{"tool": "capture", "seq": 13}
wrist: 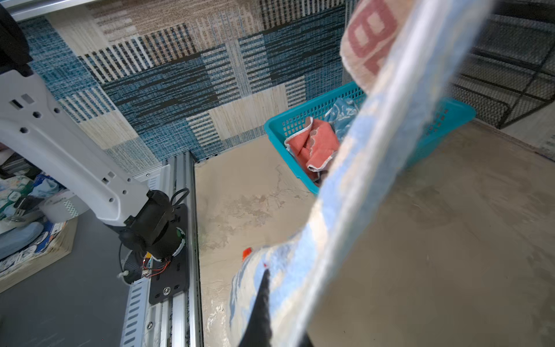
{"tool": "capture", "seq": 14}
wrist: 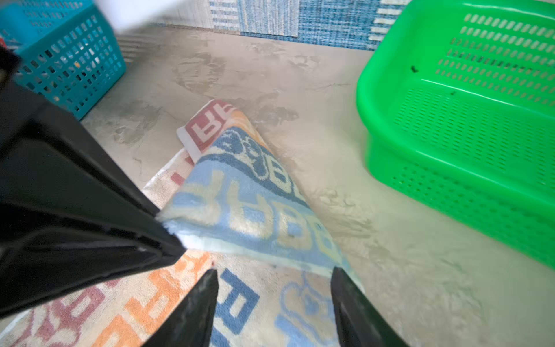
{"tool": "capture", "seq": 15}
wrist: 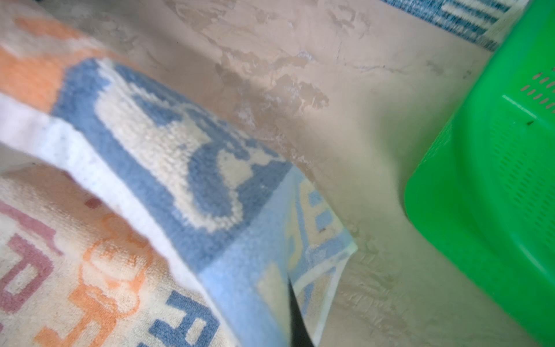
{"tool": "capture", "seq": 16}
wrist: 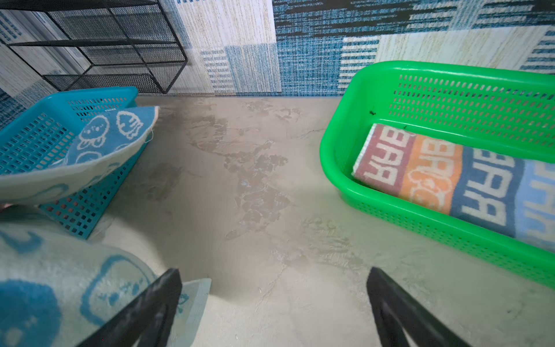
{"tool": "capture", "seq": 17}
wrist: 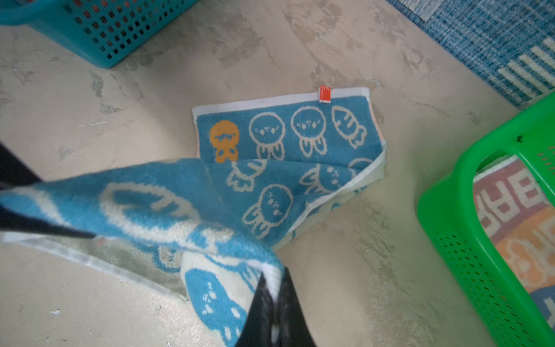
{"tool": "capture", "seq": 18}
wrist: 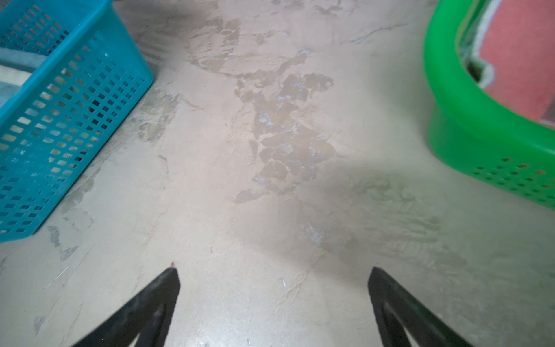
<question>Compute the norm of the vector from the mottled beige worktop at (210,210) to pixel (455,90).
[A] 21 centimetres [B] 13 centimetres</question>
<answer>[A] 21 centimetres</answer>
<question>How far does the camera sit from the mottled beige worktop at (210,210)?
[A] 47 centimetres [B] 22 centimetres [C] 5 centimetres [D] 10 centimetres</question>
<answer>[B] 22 centimetres</answer>
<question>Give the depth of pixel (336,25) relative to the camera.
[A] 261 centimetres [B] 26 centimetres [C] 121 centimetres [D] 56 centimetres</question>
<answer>[B] 26 centimetres</answer>
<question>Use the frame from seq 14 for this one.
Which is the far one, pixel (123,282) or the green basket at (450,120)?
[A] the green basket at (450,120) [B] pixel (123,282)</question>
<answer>[A] the green basket at (450,120)</answer>
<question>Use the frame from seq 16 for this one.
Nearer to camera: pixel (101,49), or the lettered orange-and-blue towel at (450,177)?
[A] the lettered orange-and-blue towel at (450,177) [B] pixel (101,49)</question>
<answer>[A] the lettered orange-and-blue towel at (450,177)</answer>
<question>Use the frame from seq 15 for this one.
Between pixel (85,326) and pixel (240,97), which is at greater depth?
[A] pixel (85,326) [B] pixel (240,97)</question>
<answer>[B] pixel (240,97)</answer>
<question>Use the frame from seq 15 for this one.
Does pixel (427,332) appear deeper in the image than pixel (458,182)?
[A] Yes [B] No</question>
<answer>[A] Yes</answer>
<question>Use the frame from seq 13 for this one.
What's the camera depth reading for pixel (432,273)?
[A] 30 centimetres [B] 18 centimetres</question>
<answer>[A] 30 centimetres</answer>
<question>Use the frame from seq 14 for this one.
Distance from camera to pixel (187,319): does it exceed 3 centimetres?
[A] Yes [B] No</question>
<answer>[A] Yes</answer>
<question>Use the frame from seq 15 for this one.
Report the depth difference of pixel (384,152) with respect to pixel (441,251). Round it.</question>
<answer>4 centimetres</answer>
